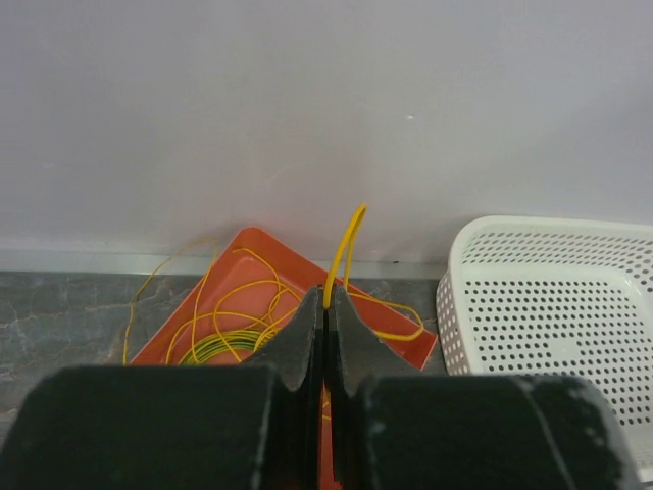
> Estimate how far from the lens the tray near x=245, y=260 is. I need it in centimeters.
39.9
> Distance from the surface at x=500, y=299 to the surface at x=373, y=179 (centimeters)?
23.4
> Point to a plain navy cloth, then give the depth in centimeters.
not in the image
